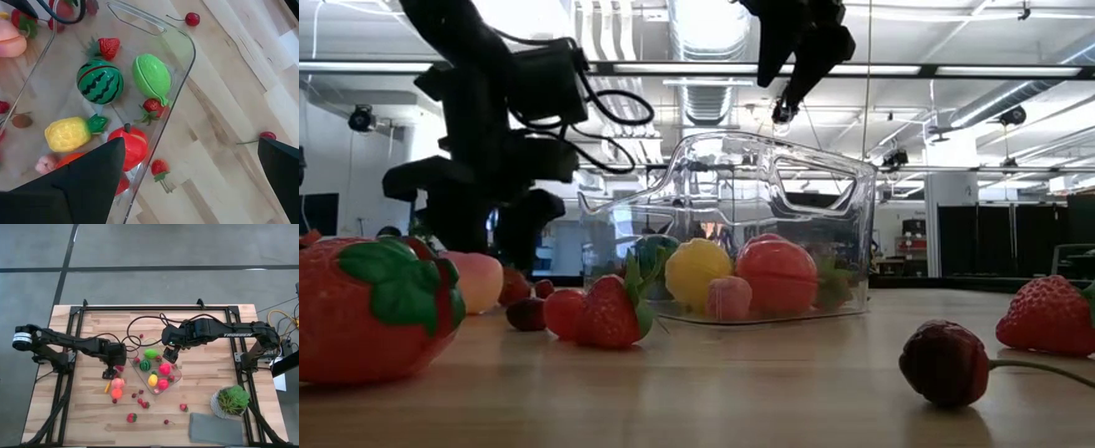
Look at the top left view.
Q1. would the green fruit at x=151, y=74 be more than 1 in across
Write 1 for yes and 0 for no.
A1. 1

Q2. Depth of the yellow pineapple at x=69, y=133 from the viewer? Tell me briefly.
A2. Roughly 10.4 in.

Q3. Which object lies further away from the lens, the cherry at x=192, y=19 or the striped green melon at x=99, y=81? Tell me briefly.
A3. The cherry lies farther out.

Q4. What's the depth to the red tomato at x=130, y=146? Tell me briefly.
A4. Maybe 10.3 in.

